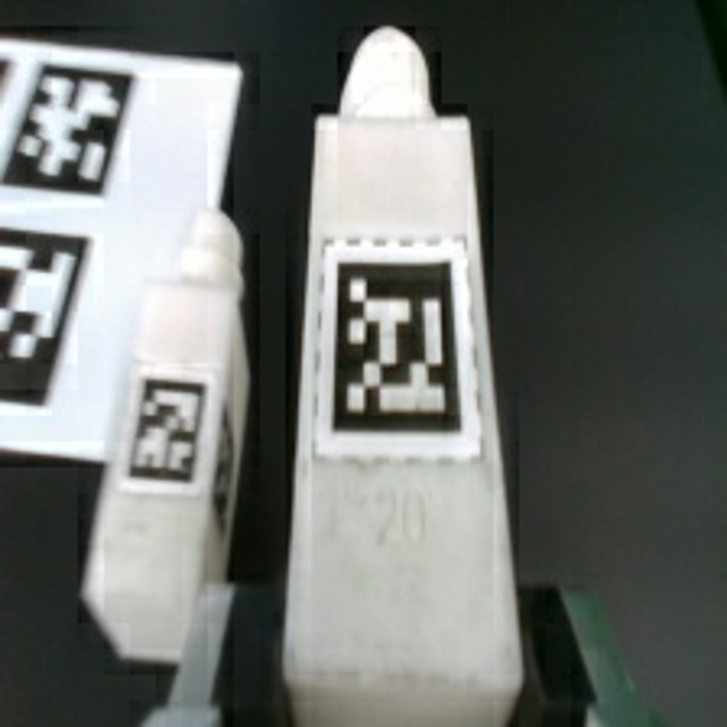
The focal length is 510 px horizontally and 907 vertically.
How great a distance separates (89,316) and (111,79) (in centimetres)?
8.3

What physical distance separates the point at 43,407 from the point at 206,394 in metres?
0.076

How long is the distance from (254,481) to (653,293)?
16.9 cm

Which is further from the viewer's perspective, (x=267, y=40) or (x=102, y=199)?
(x=267, y=40)

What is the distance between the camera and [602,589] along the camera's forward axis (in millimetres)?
174

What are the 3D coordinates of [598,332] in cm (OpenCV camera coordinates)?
(9.3, -0.6, 20.8)

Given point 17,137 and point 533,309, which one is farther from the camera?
point 17,137

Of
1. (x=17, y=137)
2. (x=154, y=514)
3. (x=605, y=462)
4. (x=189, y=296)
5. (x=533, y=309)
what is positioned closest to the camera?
(x=154, y=514)

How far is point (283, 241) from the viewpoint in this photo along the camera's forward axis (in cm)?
21.9

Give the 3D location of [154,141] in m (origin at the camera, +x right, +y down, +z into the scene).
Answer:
(-0.098, -0.056, 0.236)

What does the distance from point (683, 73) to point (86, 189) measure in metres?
0.294

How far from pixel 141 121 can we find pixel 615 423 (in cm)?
21.8

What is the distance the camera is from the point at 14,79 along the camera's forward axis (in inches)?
9.74

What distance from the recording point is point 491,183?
0.235 metres

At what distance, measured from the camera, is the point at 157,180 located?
0.749ft

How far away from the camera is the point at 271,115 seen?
24.6 centimetres

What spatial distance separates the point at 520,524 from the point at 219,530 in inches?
4.01

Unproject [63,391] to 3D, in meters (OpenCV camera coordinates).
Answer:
(-0.113, 0.007, 0.191)

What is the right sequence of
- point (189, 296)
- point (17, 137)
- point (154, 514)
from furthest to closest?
point (17, 137), point (189, 296), point (154, 514)

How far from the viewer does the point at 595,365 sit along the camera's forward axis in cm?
20.3

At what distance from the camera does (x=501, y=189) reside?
0.234 m

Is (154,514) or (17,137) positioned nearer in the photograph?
(154,514)

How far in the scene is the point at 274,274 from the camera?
21.3 centimetres
